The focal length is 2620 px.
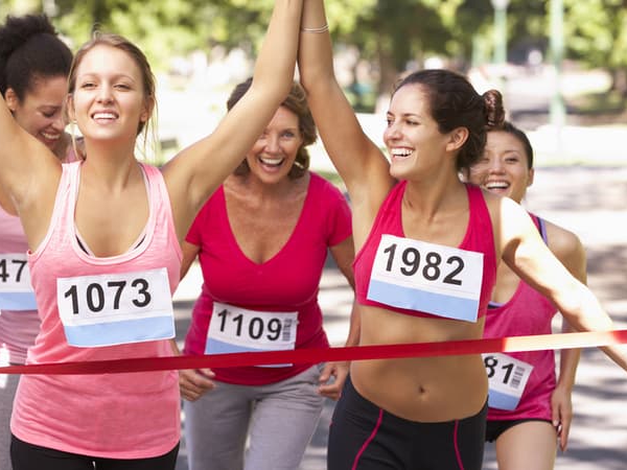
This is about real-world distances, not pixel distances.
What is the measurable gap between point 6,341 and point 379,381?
5.41 feet

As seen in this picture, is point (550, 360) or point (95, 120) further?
point (550, 360)

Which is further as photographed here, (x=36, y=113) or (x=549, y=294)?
(x=36, y=113)

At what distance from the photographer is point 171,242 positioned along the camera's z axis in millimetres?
6758

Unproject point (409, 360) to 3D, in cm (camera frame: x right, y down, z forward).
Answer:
(27, 36, 750)

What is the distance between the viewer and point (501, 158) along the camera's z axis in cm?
941

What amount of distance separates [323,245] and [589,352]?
38.7 ft

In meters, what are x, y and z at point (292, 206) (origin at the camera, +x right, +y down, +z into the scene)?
(-0.07, -0.10, 8.92)

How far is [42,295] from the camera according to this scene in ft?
22.0

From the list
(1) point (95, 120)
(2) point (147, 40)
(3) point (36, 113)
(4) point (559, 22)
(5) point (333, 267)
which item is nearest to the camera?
(1) point (95, 120)

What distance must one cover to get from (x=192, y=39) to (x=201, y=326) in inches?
1443

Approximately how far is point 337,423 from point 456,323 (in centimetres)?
56

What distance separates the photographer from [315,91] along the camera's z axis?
24.0 feet

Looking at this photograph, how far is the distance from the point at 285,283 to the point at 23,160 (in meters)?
2.24

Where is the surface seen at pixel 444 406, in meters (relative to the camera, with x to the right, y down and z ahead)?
(0.38, 0.49, 7.54)

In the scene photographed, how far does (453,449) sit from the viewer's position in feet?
24.9

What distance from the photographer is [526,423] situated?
8.92m

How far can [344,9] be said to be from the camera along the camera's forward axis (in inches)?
2355

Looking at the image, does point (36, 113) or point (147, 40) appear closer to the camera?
point (36, 113)

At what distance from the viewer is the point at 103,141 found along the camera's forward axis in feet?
22.0

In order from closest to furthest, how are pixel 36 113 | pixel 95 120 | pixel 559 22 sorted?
pixel 95 120 < pixel 36 113 < pixel 559 22

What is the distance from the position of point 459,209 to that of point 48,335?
50.7 inches

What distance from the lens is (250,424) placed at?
9556 mm
